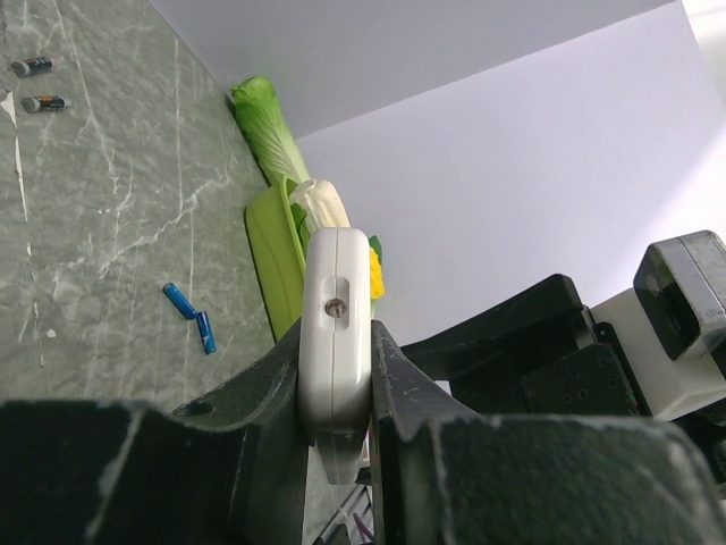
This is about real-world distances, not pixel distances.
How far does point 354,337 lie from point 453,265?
78.2 cm

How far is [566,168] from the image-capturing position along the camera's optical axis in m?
0.853

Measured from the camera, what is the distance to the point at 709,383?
0.597ft

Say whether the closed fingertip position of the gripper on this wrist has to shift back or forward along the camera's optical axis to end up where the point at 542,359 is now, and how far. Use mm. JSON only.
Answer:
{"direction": "forward", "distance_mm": 82}

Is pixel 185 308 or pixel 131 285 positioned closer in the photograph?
pixel 131 285

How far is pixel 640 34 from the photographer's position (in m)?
0.864

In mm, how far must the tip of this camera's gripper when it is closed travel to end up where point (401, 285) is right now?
732

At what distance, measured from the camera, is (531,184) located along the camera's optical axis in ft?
2.826

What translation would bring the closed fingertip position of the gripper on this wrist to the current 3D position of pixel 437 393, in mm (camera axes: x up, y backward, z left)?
(-5, 63, -21)

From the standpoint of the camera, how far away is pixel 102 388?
0.306m

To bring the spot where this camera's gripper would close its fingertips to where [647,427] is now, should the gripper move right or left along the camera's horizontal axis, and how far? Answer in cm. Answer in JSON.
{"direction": "right", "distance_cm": 2.9}

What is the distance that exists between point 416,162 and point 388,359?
857 millimetres

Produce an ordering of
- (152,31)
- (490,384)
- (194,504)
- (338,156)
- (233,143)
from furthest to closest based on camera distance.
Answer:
(338,156), (233,143), (152,31), (490,384), (194,504)

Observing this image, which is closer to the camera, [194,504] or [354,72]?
[194,504]

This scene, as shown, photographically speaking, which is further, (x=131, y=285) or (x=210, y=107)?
(x=210, y=107)

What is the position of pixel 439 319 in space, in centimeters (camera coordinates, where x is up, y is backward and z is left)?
(-8.4, -84.9, -14.9)

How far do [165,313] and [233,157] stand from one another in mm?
380

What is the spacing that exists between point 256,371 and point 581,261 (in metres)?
0.842

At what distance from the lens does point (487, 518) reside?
0.030 meters

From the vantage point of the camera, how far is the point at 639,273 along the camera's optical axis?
0.205 meters

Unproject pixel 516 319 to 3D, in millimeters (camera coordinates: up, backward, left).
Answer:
(-22, -224, -78)

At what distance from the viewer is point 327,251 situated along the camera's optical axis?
11.4cm

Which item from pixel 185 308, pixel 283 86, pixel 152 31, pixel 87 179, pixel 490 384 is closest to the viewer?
pixel 490 384

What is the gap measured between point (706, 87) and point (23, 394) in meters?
1.102

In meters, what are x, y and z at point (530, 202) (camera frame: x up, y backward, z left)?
(0.140, -0.856, -0.326)

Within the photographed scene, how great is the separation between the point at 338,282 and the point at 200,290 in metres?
0.406

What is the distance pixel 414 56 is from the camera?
83.7 centimetres
